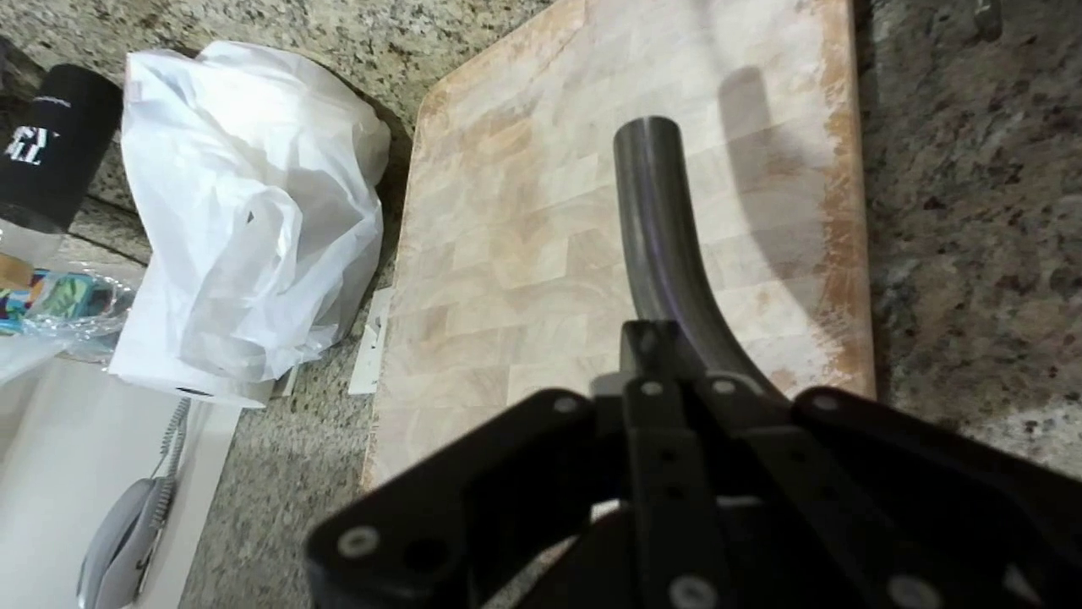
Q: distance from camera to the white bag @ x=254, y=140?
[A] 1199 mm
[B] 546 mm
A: [B] 546 mm
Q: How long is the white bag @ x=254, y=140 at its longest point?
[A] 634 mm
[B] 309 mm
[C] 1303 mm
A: [B] 309 mm
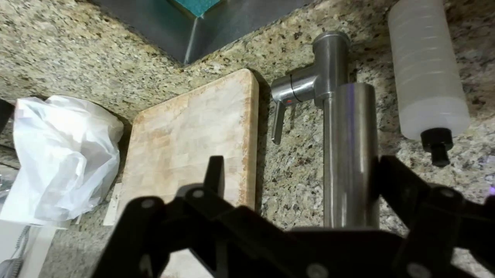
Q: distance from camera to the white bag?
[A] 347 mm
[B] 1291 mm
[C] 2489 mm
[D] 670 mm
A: [D] 670 mm
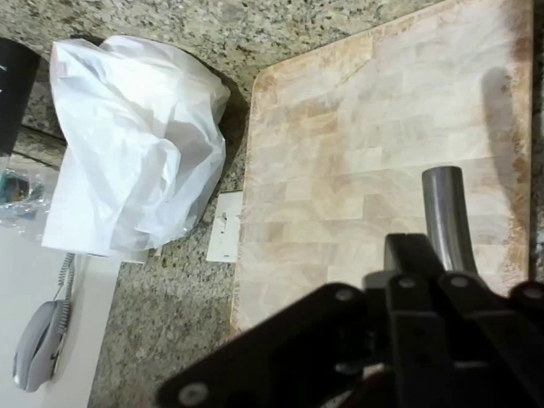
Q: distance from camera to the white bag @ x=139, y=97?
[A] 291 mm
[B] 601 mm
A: [B] 601 mm
